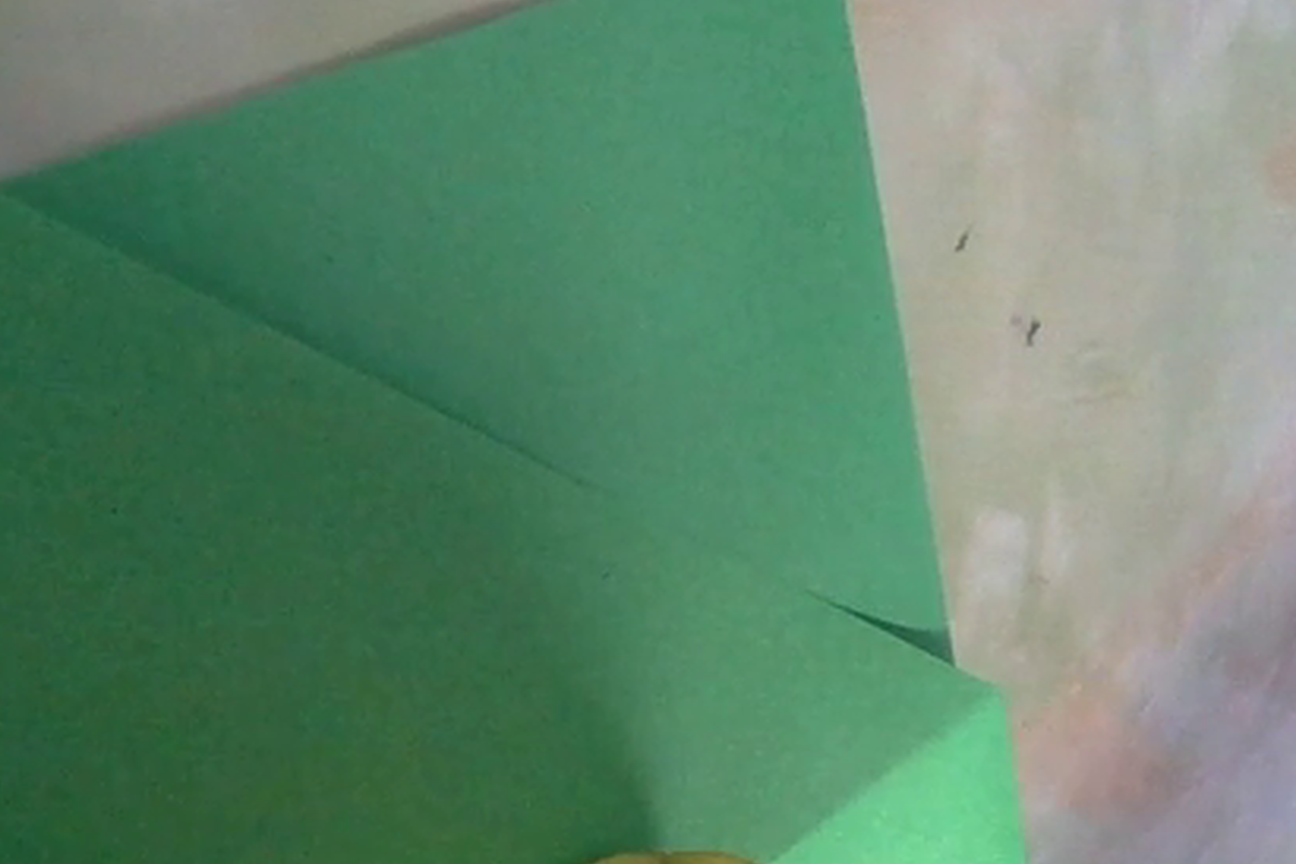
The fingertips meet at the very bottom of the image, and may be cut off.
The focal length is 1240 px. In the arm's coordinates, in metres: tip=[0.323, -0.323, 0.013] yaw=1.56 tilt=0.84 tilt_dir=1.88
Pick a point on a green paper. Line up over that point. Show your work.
Green paper: at (578, 219)
Spot straight below the gripper: (667, 840)
Gap right in the image ≈ -0.012 m
Gap up in the image ≈ 0.048 m
Image right, in the arm's axes = (cos(yaw), sin(yaw)) = (cos(1.56), sin(1.56)) = (0.011, 1.000)
Image up, in the arm's axes = (-sin(yaw), cos(yaw)) = (-1.000, 0.011)
Move = gap right · image right + gap up · image up = -0.012 · (0.011, 1.000) + 0.048 · (-1.000, 0.011) = (-0.048, -0.011) m
Goal = tip + move = (0.323, -0.323) + (-0.048, -0.011) = (0.275, -0.334) m
Length of the move = √((-0.048)² + (-0.011)²) = 0.049 m
Lined up before moving (within 0.02 m)? 0.049 ≥ 0.02, so no
